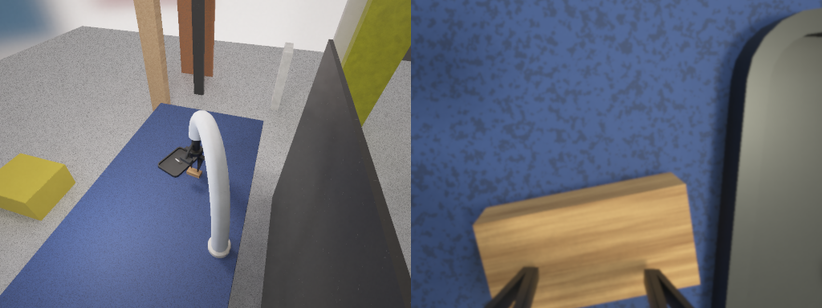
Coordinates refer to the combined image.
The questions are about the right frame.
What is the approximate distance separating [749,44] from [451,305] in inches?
5.89

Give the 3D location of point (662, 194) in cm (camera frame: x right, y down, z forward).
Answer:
(1.5, 1.4, 12.6)

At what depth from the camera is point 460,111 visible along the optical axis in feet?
0.437

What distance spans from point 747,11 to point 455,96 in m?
0.109

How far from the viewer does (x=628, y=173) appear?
0.144 meters

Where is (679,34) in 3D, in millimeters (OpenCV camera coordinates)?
(22, -43, 137)

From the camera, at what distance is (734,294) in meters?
0.141

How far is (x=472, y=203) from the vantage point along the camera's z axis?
0.457ft

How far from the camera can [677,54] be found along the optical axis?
13.9 centimetres

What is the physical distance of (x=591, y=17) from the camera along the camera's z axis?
13.3 centimetres

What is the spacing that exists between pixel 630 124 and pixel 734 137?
0.037 m

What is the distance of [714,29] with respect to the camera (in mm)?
139

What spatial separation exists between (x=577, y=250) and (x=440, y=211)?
0.056 meters

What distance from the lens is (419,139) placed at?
133mm

